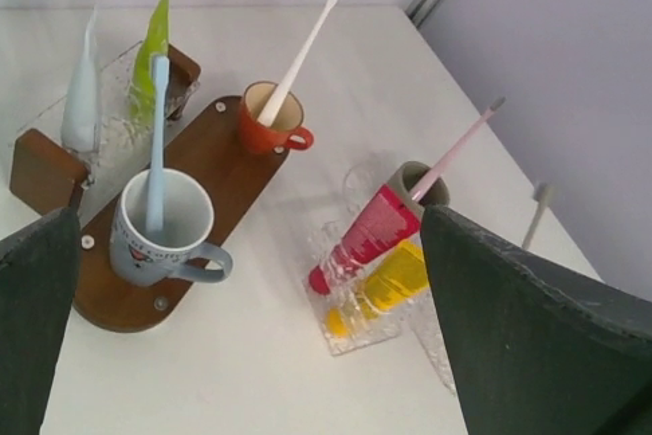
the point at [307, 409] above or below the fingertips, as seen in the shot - below
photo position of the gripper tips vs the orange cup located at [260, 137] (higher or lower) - lower
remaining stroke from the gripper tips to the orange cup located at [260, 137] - 11 inches
